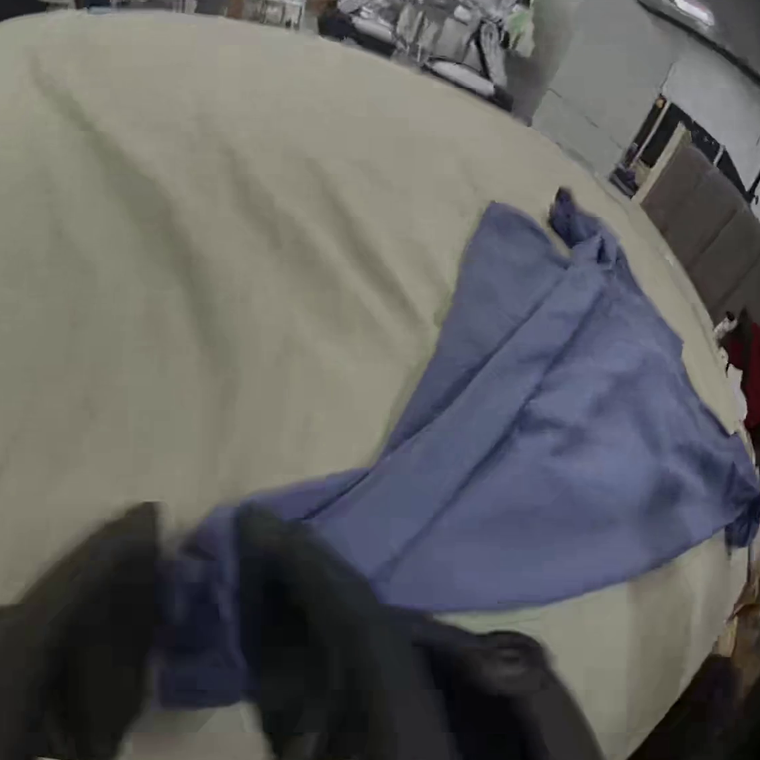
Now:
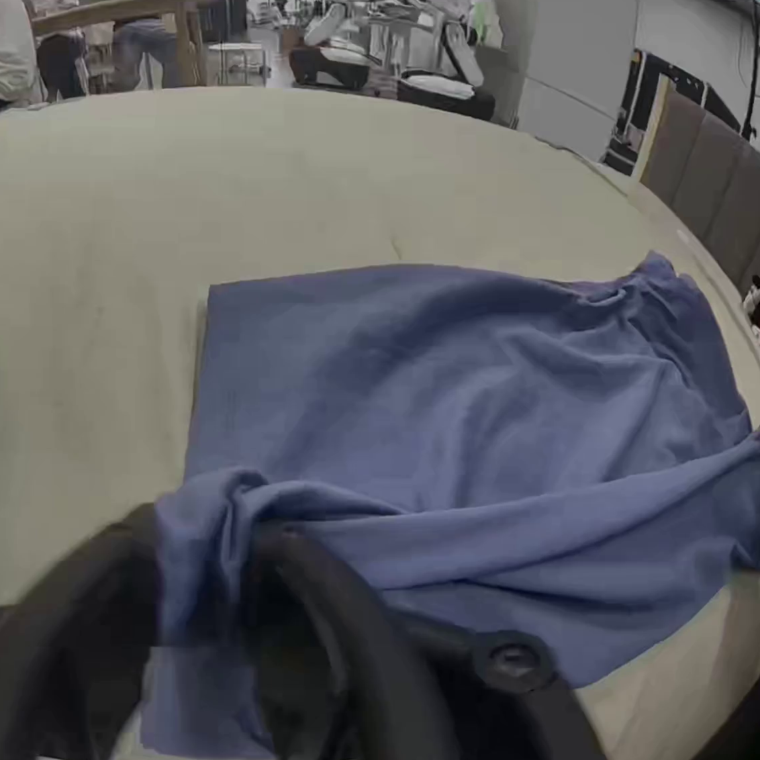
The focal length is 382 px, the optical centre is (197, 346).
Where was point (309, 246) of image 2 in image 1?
[418, 166]
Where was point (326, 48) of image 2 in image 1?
[357, 17]
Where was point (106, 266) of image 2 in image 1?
[258, 137]
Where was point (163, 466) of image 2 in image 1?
[374, 287]
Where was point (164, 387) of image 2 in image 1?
[352, 232]
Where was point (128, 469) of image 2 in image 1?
[347, 286]
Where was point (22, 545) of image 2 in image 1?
[264, 343]
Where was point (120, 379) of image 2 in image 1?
[313, 220]
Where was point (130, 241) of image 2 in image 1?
[271, 124]
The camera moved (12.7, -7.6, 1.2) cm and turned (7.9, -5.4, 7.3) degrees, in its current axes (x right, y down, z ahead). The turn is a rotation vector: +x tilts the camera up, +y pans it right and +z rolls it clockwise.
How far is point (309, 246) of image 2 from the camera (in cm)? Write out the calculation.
In image 1: (418, 166)
Lens distortion: too large to triangulate
Depth by eye ~ 28.6 cm
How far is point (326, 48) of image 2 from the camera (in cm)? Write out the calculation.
In image 1: (357, 17)
Lens distortion: too large to triangulate
Depth by eye ~ 246.7 cm
